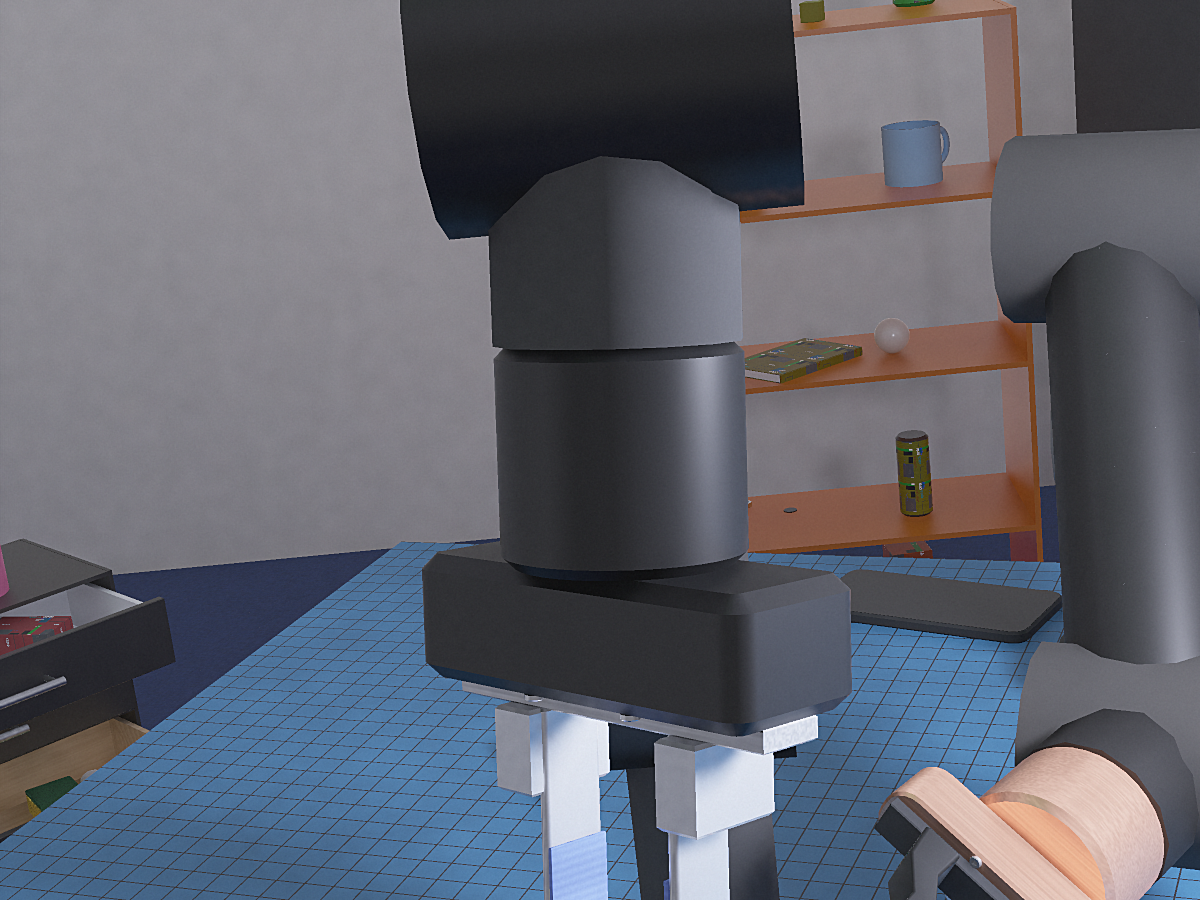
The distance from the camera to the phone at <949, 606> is 52.5 inches.
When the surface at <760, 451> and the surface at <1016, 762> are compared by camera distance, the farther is the surface at <760, 451>.
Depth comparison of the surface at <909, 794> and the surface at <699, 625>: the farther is the surface at <909, 794>.
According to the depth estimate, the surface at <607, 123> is 17.9 inches from the camera.
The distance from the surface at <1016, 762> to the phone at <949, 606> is 18.4 inches.
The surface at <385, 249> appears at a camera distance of 159.6 inches.
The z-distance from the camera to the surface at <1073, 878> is 31.0 inches.
